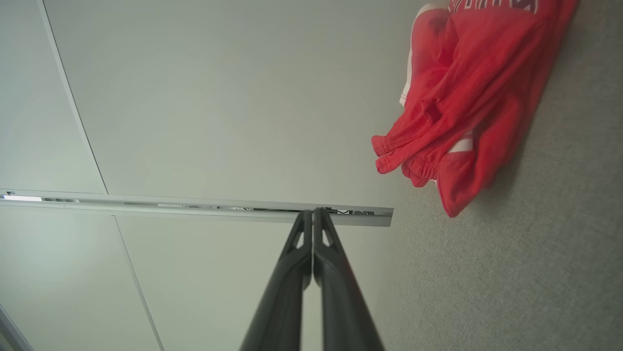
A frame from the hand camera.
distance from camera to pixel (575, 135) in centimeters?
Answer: About 15.2 centimetres
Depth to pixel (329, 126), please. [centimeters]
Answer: About 54.6 centimetres
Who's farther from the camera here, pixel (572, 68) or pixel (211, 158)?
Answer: Pixel (211, 158)
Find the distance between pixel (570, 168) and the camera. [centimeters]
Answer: About 15.3 centimetres
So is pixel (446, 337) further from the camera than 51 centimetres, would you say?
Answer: No
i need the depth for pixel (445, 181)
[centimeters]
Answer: About 21.3 centimetres
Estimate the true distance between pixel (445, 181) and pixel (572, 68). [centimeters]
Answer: About 11.5 centimetres
